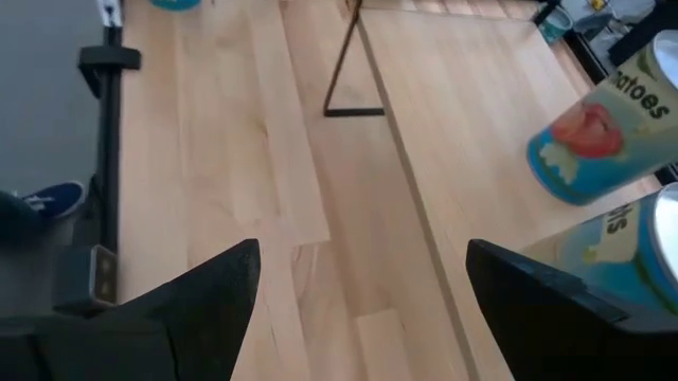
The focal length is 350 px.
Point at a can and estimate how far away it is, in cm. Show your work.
Position in the image: (608, 142)
Edge pixels: (594, 89), (659, 167)
Span in the image = sqrt((659 - 594)^2 + (167 - 89)^2) = 102 px
Actual span ≈ 6.0 cm
Depth = focal length * actual span / span in the image = 350 * 6.0 / 102 = 20.6 cm
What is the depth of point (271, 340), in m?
0.301
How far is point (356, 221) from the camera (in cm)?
37.0
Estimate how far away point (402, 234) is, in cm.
37.7
